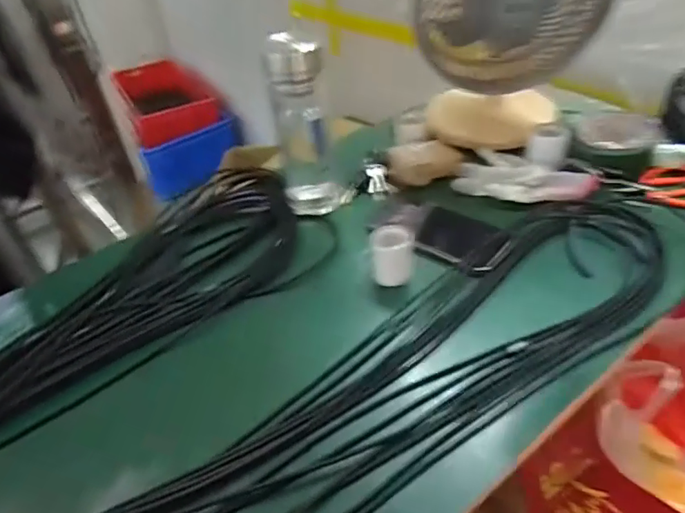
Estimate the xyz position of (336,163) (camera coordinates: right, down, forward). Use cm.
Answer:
(-0.7, -12.3, 69.8)

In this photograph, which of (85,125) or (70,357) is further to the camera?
(85,125)

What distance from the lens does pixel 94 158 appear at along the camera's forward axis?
1137 millimetres

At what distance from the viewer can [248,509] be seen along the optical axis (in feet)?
1.267

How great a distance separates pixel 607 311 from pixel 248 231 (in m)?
0.409

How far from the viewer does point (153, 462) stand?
1.536ft

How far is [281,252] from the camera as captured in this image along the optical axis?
0.633m

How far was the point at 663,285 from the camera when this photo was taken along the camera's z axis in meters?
0.503

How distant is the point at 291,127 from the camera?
626 millimetres

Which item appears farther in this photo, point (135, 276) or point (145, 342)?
point (135, 276)

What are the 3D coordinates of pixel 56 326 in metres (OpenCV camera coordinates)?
(-0.281, 0.069, 0.533)

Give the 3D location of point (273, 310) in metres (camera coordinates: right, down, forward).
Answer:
(-0.074, 0.059, 0.579)

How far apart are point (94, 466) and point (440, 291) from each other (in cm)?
34.4

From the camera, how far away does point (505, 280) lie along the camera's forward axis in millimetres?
547

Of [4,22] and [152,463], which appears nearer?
[152,463]

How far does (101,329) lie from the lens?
21.43 inches

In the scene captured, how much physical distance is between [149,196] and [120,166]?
11.7 centimetres

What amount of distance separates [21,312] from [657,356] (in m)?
0.821

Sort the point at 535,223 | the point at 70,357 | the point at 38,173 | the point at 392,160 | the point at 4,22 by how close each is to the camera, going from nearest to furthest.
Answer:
the point at 70,357
the point at 535,223
the point at 392,160
the point at 4,22
the point at 38,173

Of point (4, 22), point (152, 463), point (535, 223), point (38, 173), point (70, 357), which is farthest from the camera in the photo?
point (38, 173)

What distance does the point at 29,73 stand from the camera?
103.1cm

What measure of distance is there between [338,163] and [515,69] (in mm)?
269

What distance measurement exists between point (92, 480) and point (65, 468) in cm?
2.7
